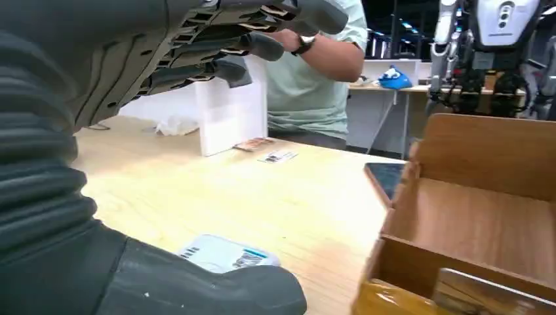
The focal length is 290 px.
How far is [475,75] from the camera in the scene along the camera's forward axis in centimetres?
166.5

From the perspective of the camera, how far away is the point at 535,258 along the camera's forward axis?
184mm

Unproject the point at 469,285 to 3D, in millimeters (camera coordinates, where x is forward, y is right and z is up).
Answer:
(119, 81, -53)

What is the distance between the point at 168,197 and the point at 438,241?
321 millimetres

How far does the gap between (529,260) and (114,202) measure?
0.418 metres

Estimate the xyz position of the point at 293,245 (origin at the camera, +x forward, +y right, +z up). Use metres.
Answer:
(0.288, 0.017, -0.088)

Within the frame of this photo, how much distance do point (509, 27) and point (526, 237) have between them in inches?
67.81

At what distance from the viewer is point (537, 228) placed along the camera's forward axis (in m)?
0.201

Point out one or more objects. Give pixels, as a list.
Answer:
- card [223, 253]

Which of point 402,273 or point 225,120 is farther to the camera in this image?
point 225,120

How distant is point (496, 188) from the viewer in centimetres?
23.4

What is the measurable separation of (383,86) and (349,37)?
188.0 cm

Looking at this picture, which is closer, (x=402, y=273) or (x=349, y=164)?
(x=402, y=273)

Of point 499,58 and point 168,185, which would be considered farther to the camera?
point 499,58

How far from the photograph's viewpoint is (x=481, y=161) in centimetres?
23.2

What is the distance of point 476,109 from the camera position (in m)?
1.753

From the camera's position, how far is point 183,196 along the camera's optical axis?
39.1 cm

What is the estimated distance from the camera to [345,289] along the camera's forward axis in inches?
9.04
